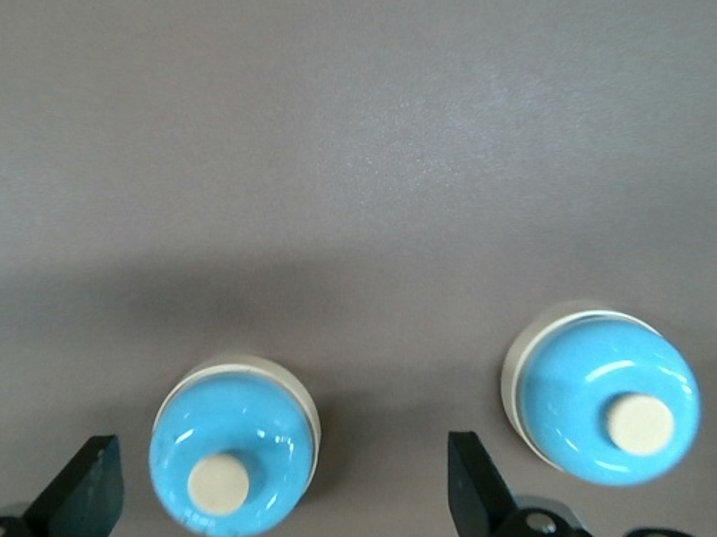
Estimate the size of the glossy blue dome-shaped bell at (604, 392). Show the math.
Real size ≈ 5.9 cm
Edge pixels: (541, 456), (661, 336)
Size in pixels = √((661 - 541)² + (456 - 336)²) = 170 px
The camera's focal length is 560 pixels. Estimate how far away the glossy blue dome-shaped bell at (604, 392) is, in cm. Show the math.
Distance = focal length × real size / size in pixels = 560 × 5.9 / 170 = 19.4 cm
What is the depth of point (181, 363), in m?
0.22
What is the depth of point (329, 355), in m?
0.22
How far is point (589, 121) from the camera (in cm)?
20.8
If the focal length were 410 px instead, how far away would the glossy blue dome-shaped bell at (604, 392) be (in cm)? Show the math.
Distance = focal length × real size / size in pixels = 410 × 5.9 / 170 = 14.2 cm
